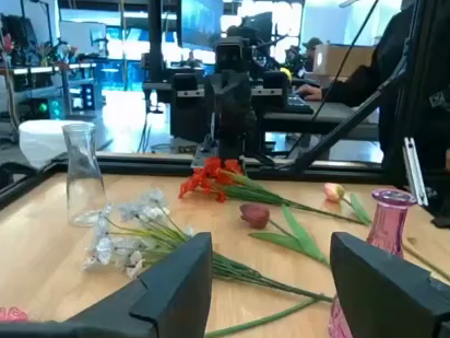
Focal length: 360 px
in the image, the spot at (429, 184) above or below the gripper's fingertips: above
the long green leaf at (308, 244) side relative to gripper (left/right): right
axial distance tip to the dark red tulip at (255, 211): 41.3cm
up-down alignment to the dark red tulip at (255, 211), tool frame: 16.0cm down
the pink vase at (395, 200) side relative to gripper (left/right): right
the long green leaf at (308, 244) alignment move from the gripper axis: 8.7cm to the right, then 18.7cm down
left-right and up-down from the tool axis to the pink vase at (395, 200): 10.7cm to the right, then 4.1cm down
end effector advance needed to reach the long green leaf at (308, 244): 35.7cm
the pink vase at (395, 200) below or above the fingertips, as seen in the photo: above
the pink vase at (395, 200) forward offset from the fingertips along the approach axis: 15.3cm
